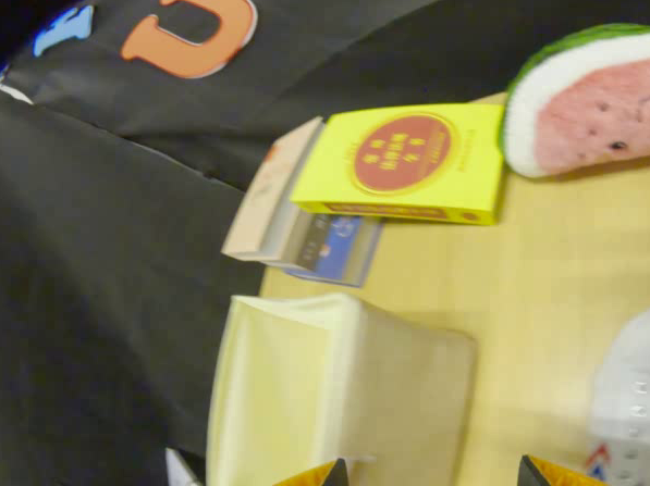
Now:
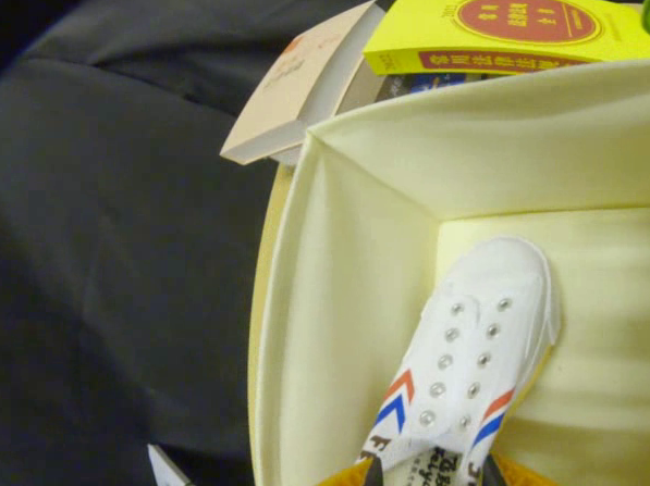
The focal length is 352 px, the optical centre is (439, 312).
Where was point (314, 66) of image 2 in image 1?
[274, 195]
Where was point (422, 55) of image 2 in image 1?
[326, 205]
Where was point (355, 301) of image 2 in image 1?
[265, 378]
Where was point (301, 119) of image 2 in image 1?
[261, 250]
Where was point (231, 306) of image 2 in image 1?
hidden
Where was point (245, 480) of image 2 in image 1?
out of view
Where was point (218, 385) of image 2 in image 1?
hidden
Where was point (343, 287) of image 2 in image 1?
[258, 372]
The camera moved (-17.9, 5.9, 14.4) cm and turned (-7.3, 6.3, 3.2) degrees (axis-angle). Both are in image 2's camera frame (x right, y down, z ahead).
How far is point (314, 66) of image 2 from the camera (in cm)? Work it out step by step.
Same point in image 1: (274, 195)
Lens distortion: too large to triangulate
Estimated depth ≈ 26.4 cm
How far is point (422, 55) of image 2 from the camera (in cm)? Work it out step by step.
Same point in image 1: (326, 205)
Lens distortion: too large to triangulate
Estimated depth ≈ 22.0 cm
